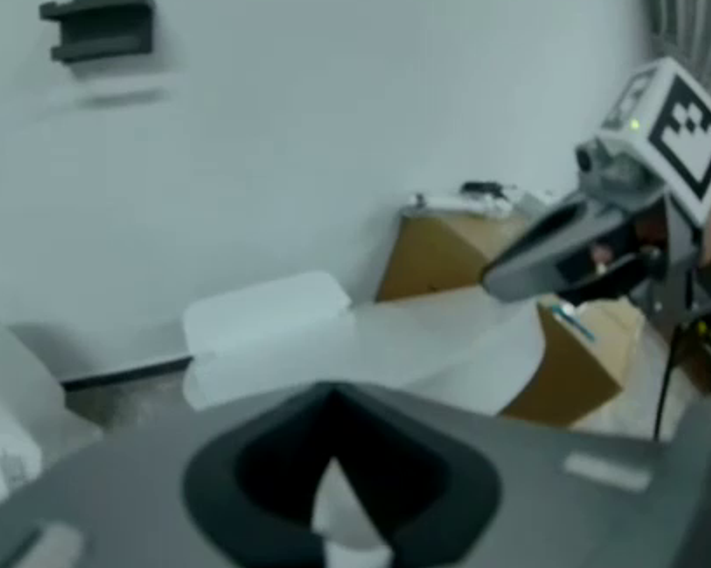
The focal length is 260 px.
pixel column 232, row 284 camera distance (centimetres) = 72.3
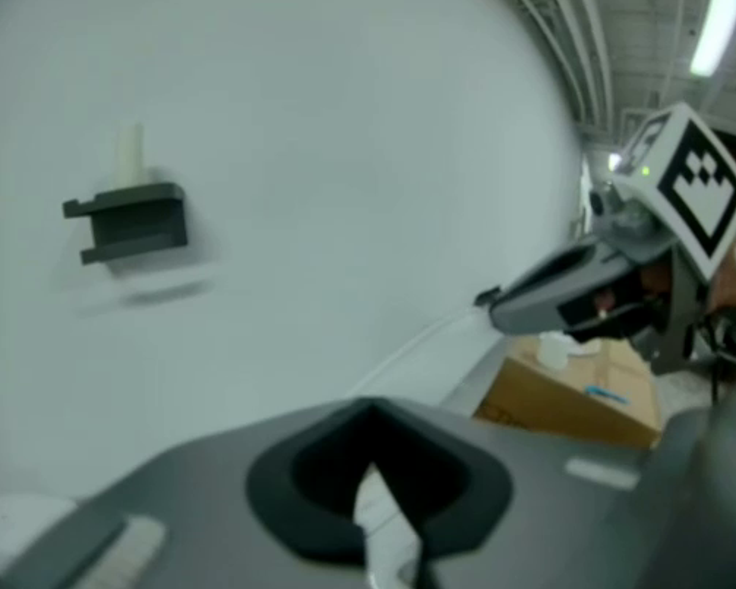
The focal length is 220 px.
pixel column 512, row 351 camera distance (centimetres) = 63.6
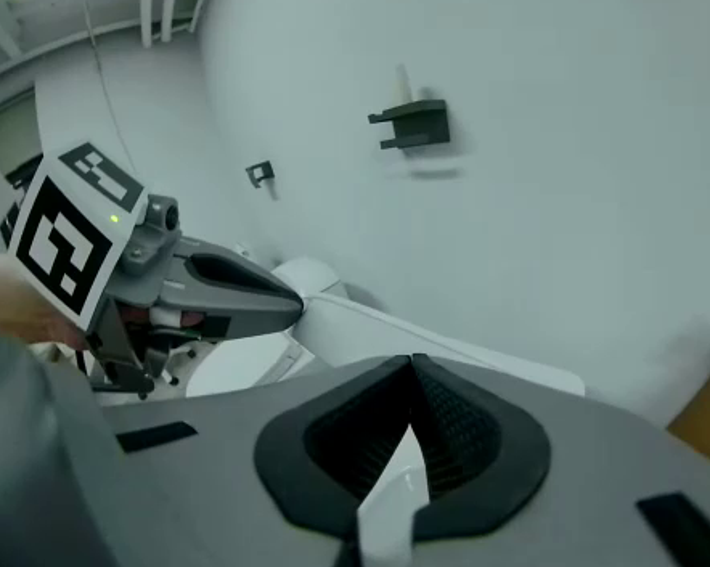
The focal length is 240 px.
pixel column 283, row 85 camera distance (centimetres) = 82.4
